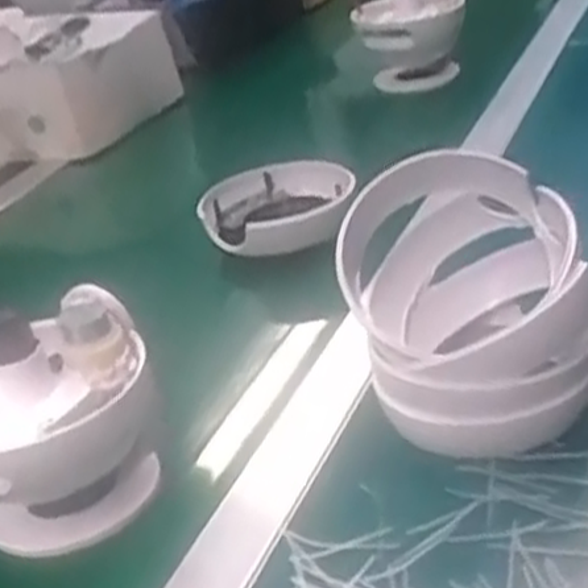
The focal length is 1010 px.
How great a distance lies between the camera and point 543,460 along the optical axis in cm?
48.5

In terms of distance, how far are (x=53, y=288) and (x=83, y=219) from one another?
96mm

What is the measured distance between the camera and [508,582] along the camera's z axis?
41.7 centimetres

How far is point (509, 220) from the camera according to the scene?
54.3 centimetres

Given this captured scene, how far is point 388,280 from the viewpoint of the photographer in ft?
1.949

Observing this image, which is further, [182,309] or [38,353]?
[182,309]

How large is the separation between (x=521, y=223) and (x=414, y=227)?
0.061 m

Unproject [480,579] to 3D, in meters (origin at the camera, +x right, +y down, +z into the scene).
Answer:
(0.080, 0.123, 0.422)

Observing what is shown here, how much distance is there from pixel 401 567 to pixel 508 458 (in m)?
0.090

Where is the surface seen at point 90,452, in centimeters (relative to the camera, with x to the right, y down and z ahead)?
(-9.4, 7.3, 46.8)

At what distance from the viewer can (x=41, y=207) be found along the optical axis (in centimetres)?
100.0

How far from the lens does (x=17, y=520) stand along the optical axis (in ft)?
1.671

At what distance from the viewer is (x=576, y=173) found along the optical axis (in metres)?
0.840

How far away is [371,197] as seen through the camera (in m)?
0.530

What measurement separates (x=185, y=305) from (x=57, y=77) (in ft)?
0.839

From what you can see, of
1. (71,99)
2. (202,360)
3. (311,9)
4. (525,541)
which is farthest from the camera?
(311,9)

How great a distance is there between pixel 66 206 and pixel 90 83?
4.57 inches

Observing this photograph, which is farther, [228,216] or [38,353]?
[228,216]

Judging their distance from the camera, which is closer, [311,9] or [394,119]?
[311,9]

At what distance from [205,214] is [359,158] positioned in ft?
2.864

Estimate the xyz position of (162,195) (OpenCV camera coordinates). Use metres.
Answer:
(-0.126, -0.094, 1.002)

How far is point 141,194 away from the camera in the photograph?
0.989 metres

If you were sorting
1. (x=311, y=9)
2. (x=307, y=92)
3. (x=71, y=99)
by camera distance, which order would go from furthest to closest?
(x=307, y=92)
(x=311, y=9)
(x=71, y=99)
